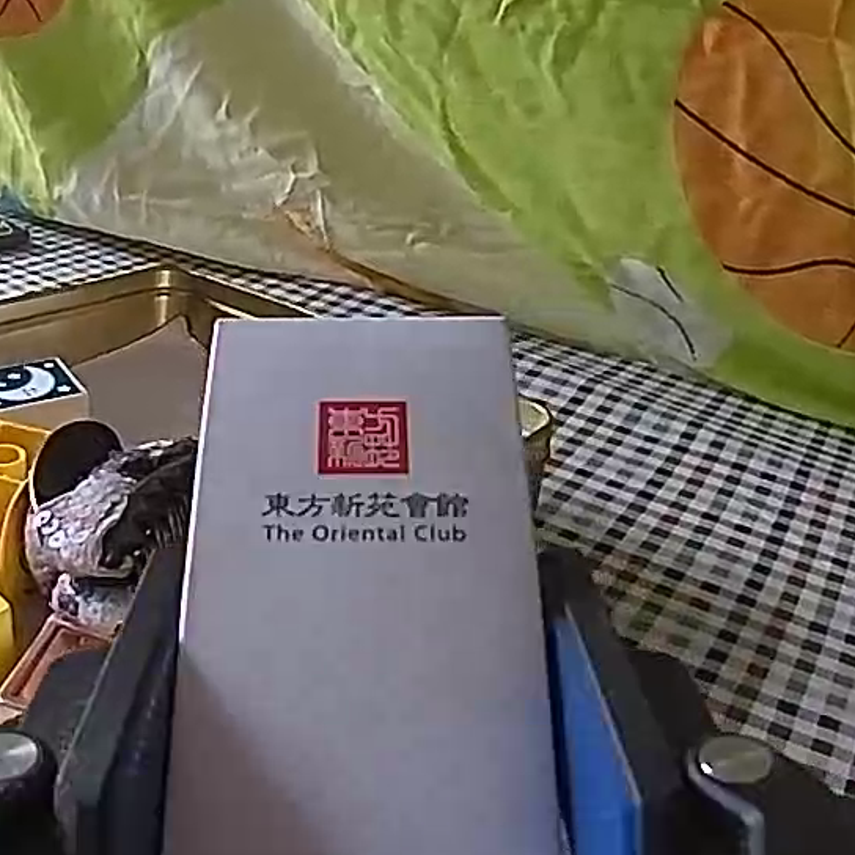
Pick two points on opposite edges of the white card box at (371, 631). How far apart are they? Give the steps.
Physical size ~ 3.9 cm
Edge pixels: (181, 635), (541, 628)
Size in pixels = sqrt((541 - 181)**2 + (635 - 628)**2) = 360 px
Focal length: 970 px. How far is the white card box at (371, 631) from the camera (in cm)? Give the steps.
Depth = focal length * physical size / size in pixels = 970 * 3.9 / 360 = 10.5 cm
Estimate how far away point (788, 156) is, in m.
0.388
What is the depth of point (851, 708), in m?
0.247
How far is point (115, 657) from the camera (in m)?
0.093
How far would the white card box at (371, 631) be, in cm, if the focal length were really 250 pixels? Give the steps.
Depth = focal length * physical size / size in pixels = 250 * 3.9 / 360 = 2.7 cm
